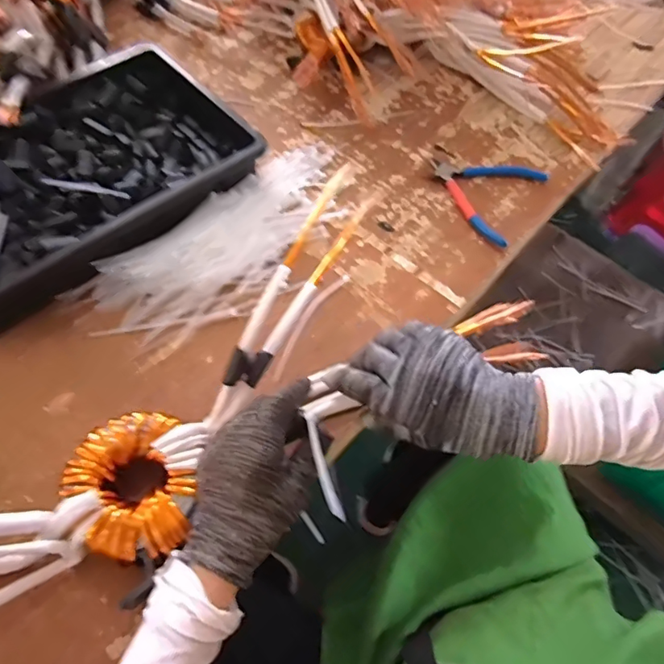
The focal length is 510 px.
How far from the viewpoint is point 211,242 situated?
0.551 metres

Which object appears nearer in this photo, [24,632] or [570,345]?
[24,632]

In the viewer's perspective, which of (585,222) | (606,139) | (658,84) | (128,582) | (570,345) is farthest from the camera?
(585,222)

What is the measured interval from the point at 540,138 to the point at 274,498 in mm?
594

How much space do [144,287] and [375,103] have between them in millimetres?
417

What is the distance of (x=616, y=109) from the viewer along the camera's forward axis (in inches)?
28.69

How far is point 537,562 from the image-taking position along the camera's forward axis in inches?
22.40

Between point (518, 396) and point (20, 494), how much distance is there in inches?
16.49

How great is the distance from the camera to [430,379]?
1.152 feet

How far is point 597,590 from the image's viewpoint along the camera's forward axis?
584 millimetres

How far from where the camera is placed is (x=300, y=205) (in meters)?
0.601

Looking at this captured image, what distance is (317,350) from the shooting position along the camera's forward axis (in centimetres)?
52.3

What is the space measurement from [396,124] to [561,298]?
2.601ft

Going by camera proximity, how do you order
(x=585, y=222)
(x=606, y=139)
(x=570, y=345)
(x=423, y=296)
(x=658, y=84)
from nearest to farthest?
(x=423, y=296), (x=606, y=139), (x=658, y=84), (x=570, y=345), (x=585, y=222)

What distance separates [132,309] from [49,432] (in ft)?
0.451

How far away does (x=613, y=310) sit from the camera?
1259mm

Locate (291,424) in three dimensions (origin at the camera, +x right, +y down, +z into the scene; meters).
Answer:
(-0.030, 0.069, 0.384)

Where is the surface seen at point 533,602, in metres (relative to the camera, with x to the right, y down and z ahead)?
(0.202, 0.272, 0.516)

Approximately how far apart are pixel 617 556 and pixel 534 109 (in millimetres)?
955

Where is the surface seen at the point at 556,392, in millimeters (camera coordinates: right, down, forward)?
(157, 43, 359)

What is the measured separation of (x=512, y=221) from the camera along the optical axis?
612 mm

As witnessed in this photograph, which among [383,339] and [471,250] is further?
[471,250]

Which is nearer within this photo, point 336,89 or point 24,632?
point 24,632
